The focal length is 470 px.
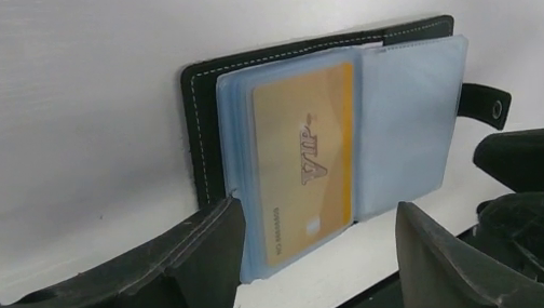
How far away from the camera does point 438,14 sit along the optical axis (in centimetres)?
24.2

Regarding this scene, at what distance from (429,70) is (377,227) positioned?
0.10 metres

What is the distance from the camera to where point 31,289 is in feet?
0.56

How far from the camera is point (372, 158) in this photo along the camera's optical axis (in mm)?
236

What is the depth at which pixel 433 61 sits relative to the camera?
23.5 cm

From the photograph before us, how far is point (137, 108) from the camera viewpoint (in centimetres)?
16.9

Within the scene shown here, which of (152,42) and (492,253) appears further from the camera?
(152,42)

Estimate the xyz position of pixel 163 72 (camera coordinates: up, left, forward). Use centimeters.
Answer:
(2.8, 3.7, 16.9)

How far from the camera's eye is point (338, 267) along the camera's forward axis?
10.40 inches

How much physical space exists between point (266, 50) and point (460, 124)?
0.16 metres

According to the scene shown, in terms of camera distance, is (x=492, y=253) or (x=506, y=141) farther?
(x=506, y=141)

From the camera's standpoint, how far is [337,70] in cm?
20.3

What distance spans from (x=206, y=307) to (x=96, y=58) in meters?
0.09

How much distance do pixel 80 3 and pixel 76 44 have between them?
0.040 feet

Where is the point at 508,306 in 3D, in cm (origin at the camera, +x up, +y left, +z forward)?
(-2.2, -3.4, 6.3)

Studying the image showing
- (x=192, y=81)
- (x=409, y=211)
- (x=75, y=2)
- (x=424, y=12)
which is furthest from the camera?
(x=424, y=12)

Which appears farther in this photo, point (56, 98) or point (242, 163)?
point (242, 163)

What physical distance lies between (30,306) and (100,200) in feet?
0.36

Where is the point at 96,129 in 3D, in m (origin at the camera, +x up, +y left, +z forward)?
(0.008, 0.057, 0.163)

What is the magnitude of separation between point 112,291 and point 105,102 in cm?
9.6

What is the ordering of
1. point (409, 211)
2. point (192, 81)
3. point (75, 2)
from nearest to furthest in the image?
1. point (409, 211)
2. point (75, 2)
3. point (192, 81)

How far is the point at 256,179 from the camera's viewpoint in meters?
0.20

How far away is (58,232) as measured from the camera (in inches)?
6.60
